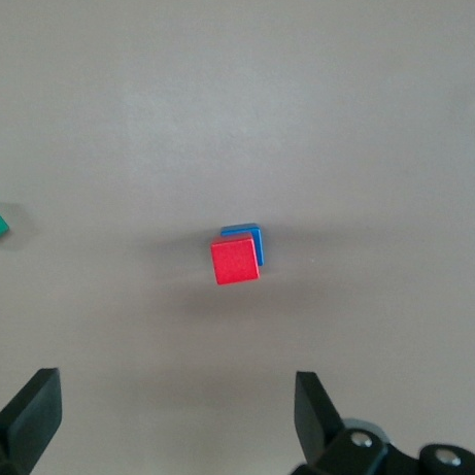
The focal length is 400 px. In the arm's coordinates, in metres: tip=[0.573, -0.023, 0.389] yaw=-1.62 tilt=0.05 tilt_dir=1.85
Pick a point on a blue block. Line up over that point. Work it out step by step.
Blue block: at (251, 228)
Going straight down, the gripper lands at: (211, 240)
Gap right in the picture ≈ 0.053 m
Gap up in the picture ≈ 0.022 m
Picture right, in the arm's axes = (cos(yaw), sin(yaw)) = (cos(-1.62), sin(-1.62)) = (-0.049, -0.999)
Picture up, in the arm's axes = (-sin(yaw), cos(yaw)) = (0.999, -0.049)
Move = gap right · picture right + gap up · picture up = 0.053 · (-0.049, -0.999) + 0.022 · (0.999, -0.049) = (0.019, -0.054) m
Goal = tip + move = (0.573, -0.023) + (0.019, -0.054) = (0.592, -0.077) m
Length of the move = √(0.019² + (-0.054)²) = 0.057 m
Lined up already (within 0.02 m)? 0.057 ≥ 0.02, so no
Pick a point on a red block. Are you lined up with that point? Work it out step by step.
Red block: at (233, 252)
Going straight down, the gripper lands at: (211, 240)
Gap right in the picture ≈ 0.028 m
Gap up in the picture ≈ 0.000 m
Picture right, in the arm's axes = (cos(yaw), sin(yaw)) = (cos(-1.62), sin(-1.62)) = (-0.049, -0.999)
Picture up, in the arm's axes = (-sin(yaw), cos(yaw)) = (0.999, -0.049)
Move = gap right · picture right + gap up · picture up = 0.028 · (-0.049, -0.999) + 0.000 · (0.999, -0.049) = (-0.001, -0.028) m
Goal = tip + move = (0.573, -0.023) + (-0.001, -0.028) = (0.572, -0.051) m
Length of the move = √((-0.001)² + (-0.028)²) = 0.028 m
Lined up (within 0.02 m)? 0.028 ≥ 0.02, so no
